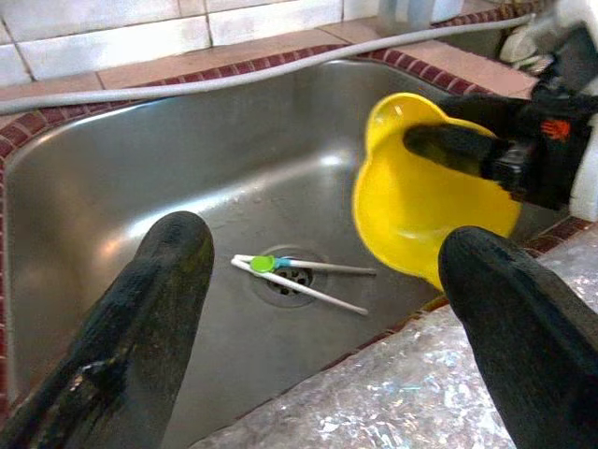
**How far back from the lens is the spot at <488, 312> (mm)? No need to be exact. Reply in plain English.**
The distance between the lens and the spot at <488, 312> is 81 mm.

**I'd like the distance from the camera to the bowl @ <420, 200>. (in mm) No need to be exact. Reply in plain English.**
The estimated depth of the bowl @ <420, 200> from the camera is 257 mm.

**Let me know the depth of the spot at <61, 292>. (in mm) No need to be exact. Reply in plain English.**
As far as I can tell, the spot at <61, 292> is 283 mm from the camera.

**At what distance from the camera does the spot at <411, 123> appear (mm)? No need to be exact. Reply in plain English.**
From the viewpoint of this photo, the spot at <411, 123> is 235 mm away.

**So how far away from us is the spot at <24, 230> in this picture (mm)? No need to be exact. Reply in plain English.**
Relative to the camera, the spot at <24, 230> sits at a depth of 266 mm.

